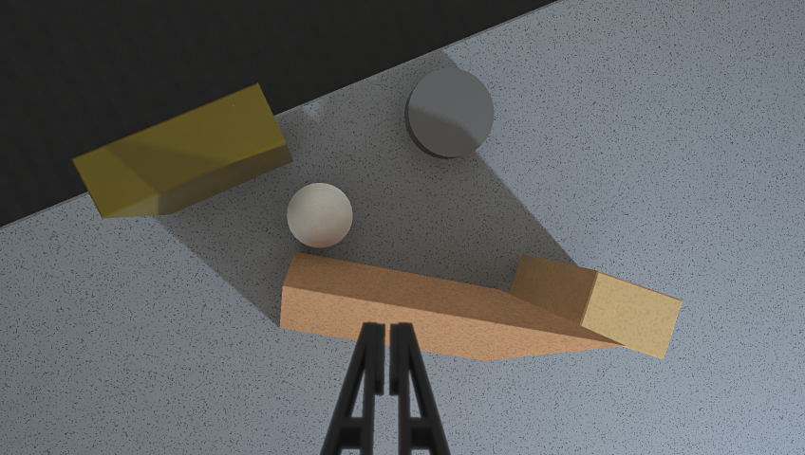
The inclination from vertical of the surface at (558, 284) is 0°.
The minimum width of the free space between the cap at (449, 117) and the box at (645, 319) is 8.0 cm.
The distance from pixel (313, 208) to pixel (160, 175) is 9.5 cm.
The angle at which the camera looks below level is 80°.
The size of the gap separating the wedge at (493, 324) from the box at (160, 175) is 5.3 cm.
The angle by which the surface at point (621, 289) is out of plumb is 90°.
